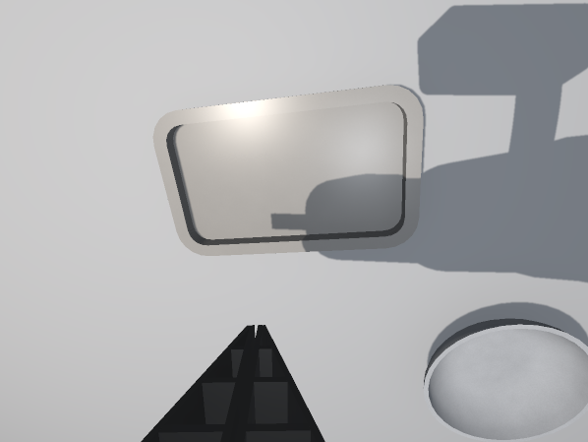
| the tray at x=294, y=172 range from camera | 0.189 m. |
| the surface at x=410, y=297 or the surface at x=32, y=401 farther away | The surface at x=32, y=401. |
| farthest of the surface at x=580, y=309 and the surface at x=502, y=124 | The surface at x=580, y=309. |
